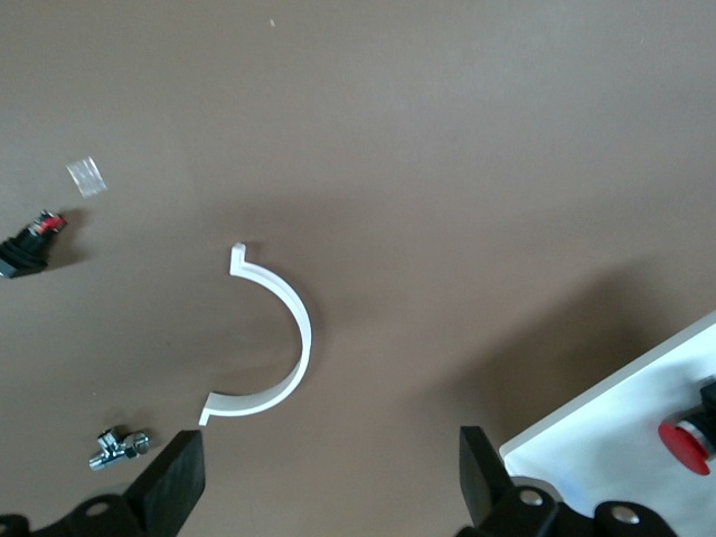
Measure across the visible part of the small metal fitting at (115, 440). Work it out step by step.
Real size ≈ 3.2 cm
Opposite edges: (112, 429), (121, 458)
Size in pixels = √((121 − 112)² + (458 − 429)²) = 30 px
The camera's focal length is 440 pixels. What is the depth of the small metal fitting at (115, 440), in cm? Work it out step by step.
Depth = focal length × real size / size in pixels = 440 × 3.2 / 30 = 46.9 cm
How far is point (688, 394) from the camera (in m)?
0.310
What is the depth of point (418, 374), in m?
0.464
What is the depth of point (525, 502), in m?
0.102
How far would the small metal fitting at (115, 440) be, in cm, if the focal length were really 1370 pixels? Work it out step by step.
Depth = focal length × real size / size in pixels = 1370 × 3.2 / 30 = 146.1 cm
